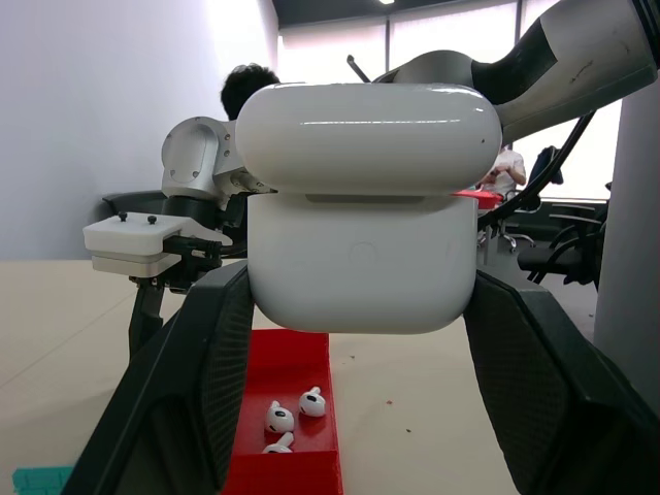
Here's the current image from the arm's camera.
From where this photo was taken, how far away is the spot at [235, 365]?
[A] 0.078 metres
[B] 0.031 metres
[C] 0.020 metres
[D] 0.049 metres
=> [A] 0.078 metres
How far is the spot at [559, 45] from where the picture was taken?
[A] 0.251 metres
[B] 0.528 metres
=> [A] 0.251 metres
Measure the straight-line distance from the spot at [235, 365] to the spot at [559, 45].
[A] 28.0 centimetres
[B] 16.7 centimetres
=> [A] 28.0 centimetres
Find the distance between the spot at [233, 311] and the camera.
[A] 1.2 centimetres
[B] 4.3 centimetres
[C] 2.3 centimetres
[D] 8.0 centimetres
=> [D] 8.0 centimetres
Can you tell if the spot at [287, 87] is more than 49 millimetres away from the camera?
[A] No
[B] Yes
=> [B] Yes
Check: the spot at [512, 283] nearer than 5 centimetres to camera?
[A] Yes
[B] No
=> [B] No
